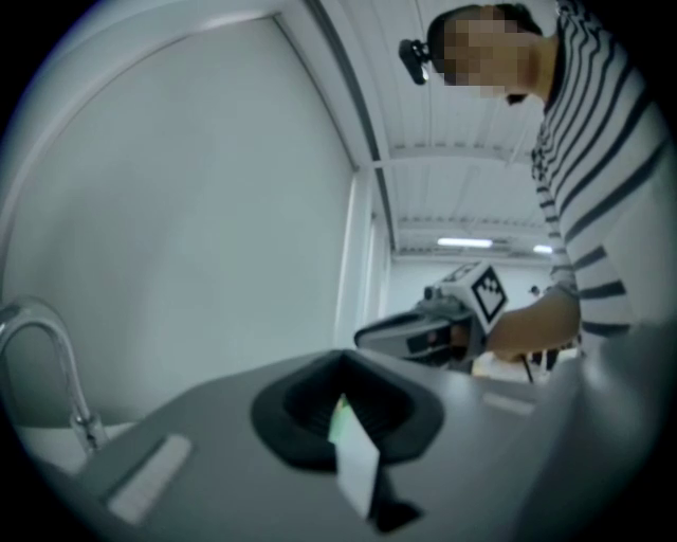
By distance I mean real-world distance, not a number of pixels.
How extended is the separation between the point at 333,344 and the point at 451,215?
2.965 m

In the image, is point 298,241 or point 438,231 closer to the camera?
point 298,241

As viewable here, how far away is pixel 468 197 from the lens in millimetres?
1974

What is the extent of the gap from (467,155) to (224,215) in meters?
2.199

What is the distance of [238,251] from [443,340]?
555mm

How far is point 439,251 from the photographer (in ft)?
12.112

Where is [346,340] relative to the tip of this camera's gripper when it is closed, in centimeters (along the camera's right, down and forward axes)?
(4.6, 48.5, 107.4)

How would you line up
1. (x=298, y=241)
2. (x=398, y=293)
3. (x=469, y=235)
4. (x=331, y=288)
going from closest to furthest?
1. (x=298, y=241)
2. (x=331, y=288)
3. (x=469, y=235)
4. (x=398, y=293)

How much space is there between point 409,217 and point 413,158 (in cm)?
153.3

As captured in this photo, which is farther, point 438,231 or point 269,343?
point 438,231

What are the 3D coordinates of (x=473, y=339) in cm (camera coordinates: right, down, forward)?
(14.4, 7.3, 13.4)

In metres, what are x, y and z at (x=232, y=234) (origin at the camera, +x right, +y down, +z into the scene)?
(-0.332, -0.115, 0.433)

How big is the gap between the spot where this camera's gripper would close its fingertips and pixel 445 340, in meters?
0.124

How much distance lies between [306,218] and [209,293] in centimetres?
59.2

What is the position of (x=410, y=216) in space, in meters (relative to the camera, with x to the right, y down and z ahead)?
(1.360, -1.049, 2.798)

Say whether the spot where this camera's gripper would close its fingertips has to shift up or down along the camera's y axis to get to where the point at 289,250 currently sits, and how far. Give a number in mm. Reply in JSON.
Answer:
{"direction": "up", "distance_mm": 150}

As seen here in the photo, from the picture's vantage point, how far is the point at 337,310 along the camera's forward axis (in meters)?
1.254

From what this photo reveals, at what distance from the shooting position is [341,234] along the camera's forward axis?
4.247ft

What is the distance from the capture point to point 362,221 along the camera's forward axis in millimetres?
1397

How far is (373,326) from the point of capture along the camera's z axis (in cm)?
20.8

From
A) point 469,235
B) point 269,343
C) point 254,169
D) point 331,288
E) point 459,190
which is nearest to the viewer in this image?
point 254,169

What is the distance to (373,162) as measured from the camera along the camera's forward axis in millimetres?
1567

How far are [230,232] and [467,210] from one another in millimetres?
3301

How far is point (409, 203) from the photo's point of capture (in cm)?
245.3

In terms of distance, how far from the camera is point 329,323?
1128 millimetres

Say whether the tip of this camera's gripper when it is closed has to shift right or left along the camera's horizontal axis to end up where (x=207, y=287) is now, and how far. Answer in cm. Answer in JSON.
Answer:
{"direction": "left", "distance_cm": 37.0}

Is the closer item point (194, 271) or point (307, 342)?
point (194, 271)
